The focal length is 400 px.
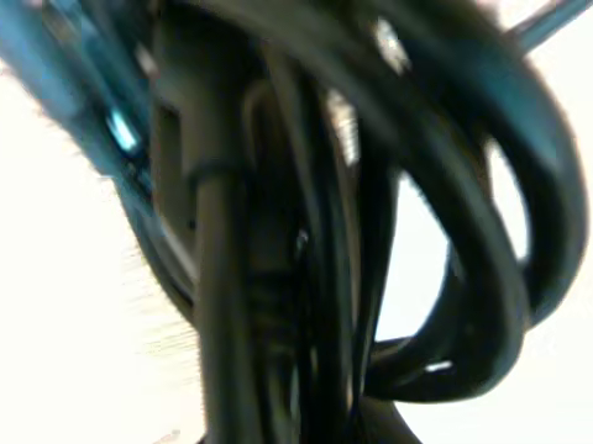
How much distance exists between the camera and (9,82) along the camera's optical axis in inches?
5.31

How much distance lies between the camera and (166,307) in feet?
0.549

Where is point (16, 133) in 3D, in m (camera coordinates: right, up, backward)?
(-0.095, 0.030, -0.142)

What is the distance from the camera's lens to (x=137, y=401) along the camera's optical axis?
0.188m

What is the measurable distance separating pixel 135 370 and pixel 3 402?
0.221ft

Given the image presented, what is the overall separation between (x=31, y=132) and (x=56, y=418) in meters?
0.137

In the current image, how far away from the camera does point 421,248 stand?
0.152 metres

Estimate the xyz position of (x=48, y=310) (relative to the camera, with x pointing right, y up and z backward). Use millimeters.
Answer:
(-102, -36, -170)

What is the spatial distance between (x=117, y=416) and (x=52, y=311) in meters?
0.061

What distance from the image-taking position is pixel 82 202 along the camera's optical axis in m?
0.151

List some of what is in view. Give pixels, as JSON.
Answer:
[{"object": "cables", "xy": [293, 247]}]

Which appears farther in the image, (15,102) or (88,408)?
(88,408)

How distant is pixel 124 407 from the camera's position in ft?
0.625

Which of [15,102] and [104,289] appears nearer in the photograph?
[15,102]

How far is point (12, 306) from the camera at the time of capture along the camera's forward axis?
0.558 ft

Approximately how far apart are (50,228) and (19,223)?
1.1 cm

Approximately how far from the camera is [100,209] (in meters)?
0.151

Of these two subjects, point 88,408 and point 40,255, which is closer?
point 40,255
